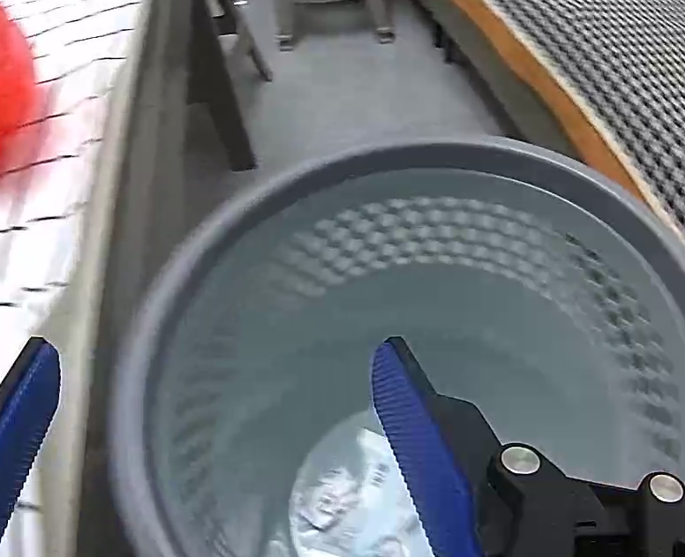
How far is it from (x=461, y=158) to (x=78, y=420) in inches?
8.61

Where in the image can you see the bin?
(432, 361)

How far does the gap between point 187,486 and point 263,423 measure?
0.13 m

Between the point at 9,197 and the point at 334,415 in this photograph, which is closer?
the point at 9,197

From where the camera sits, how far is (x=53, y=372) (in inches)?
3.91

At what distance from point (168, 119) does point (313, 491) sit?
1.009 feet

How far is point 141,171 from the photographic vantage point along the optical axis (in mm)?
293

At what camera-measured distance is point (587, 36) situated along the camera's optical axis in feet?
2.44

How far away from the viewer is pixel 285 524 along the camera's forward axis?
399 mm

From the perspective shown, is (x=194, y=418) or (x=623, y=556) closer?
(x=623, y=556)

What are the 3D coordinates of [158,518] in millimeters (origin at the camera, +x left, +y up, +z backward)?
(60, -87, -172)

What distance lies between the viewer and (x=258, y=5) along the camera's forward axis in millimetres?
1764

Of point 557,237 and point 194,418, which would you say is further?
point 557,237

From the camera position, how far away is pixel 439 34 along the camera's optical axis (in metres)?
1.52

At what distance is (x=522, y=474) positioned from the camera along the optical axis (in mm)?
77

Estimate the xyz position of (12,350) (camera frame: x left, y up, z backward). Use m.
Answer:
(0.128, -0.032, -0.185)

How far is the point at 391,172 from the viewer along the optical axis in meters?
0.28

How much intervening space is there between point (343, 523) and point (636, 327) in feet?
0.82
